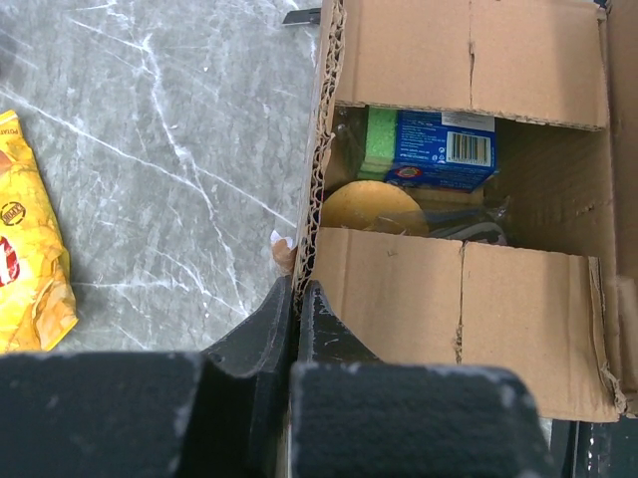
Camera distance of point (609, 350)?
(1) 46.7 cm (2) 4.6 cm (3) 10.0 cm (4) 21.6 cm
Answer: 4
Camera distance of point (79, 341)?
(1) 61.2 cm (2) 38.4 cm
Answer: 2
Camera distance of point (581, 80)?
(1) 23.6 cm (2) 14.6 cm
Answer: 1
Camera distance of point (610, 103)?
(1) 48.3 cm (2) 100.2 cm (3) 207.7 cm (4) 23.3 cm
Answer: 4
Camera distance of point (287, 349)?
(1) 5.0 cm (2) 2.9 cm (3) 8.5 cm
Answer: 3
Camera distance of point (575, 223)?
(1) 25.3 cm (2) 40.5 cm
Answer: 1
